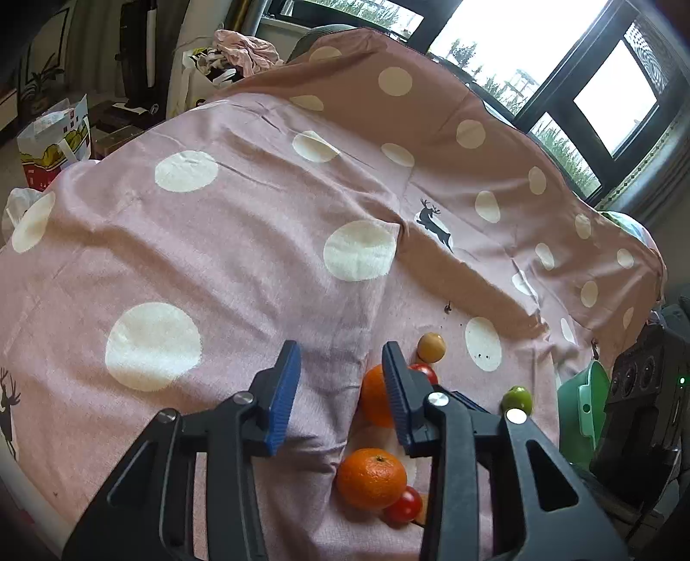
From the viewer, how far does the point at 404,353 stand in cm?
22.3

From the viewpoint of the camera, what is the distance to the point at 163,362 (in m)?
0.13

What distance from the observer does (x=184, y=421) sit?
0.07 metres

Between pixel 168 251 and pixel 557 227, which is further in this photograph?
pixel 557 227

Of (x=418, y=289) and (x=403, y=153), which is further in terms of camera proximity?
(x=403, y=153)

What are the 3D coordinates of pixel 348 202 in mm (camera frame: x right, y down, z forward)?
(3, -83, 266)

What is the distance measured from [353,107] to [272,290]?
1.417 feet

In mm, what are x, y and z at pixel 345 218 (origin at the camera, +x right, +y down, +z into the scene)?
(0, -63, 254)

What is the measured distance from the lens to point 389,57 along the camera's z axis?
39.5 centimetres

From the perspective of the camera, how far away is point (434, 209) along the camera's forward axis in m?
0.39

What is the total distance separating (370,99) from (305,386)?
20.46 inches

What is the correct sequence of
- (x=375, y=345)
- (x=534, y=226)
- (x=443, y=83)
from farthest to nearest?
(x=534, y=226)
(x=443, y=83)
(x=375, y=345)

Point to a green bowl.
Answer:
(580, 417)

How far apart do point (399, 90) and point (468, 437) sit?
57.2cm

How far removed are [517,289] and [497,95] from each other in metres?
1.11

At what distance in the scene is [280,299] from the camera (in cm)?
19.8

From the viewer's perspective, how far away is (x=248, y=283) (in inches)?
7.63

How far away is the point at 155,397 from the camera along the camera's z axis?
116mm
